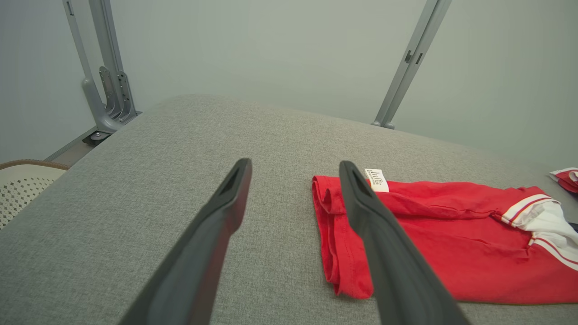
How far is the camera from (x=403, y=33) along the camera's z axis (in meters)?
0.645

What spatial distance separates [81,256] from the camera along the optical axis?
0.192m

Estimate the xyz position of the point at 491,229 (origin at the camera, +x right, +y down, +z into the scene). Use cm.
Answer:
(27.2, 9.8, 28.1)

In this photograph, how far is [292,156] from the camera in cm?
34.1

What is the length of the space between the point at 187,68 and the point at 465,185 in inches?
32.50

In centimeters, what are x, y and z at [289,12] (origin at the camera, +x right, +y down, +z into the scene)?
(0.7, -42.0, 64.0)

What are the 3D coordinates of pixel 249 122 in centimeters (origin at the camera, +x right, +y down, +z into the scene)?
(-6.9, -6.3, 40.8)

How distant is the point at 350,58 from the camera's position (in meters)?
0.696

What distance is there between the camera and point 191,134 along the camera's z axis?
1.154ft

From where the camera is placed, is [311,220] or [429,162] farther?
[429,162]

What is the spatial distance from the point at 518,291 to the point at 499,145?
0.843 meters

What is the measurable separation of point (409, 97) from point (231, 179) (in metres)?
0.838

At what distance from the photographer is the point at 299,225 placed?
24.9 centimetres

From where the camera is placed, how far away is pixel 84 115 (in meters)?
0.693

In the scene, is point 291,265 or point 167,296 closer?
point 167,296

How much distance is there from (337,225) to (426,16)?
699 mm

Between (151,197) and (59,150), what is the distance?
65.9 centimetres

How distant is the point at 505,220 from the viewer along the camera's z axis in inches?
11.27

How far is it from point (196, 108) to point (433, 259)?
43.7 centimetres

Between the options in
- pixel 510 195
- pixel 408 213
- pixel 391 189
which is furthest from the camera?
pixel 510 195

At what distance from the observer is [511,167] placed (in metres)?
0.455

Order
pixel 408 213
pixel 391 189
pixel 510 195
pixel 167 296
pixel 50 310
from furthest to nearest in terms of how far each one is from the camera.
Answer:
pixel 510 195 > pixel 391 189 > pixel 408 213 > pixel 50 310 > pixel 167 296

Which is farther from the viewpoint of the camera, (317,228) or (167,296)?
(317,228)
